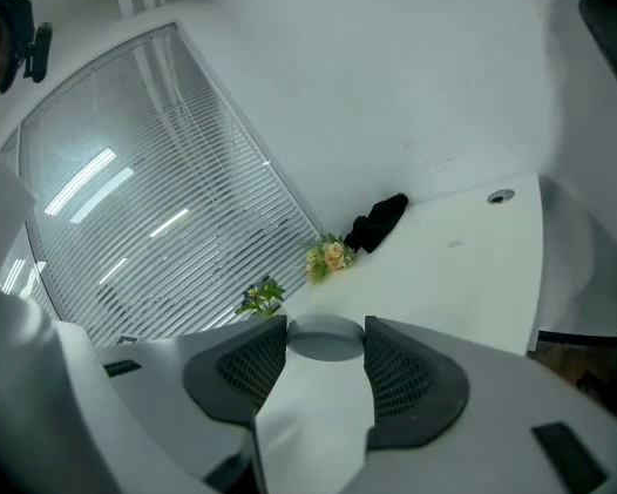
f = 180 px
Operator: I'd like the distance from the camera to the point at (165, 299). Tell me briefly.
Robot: Approximately 52.3 centimeters.
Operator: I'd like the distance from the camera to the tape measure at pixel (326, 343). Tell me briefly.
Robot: About 10.7 centimeters from the camera.
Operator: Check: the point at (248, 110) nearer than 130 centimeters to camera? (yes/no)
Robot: yes
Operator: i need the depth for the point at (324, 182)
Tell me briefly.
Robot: Maybe 67.1 centimeters.
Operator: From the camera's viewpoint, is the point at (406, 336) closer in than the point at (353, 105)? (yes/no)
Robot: yes
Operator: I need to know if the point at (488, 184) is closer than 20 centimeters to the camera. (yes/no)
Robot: no
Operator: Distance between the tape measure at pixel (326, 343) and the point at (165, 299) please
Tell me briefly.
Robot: Best guess: 66.1 centimeters.
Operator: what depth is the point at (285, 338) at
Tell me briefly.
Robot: 11.1 centimeters or so.
